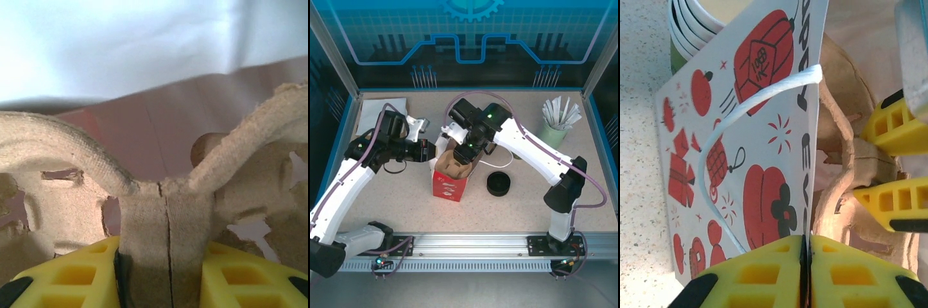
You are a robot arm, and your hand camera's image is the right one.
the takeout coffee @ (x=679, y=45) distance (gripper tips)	0.22 m
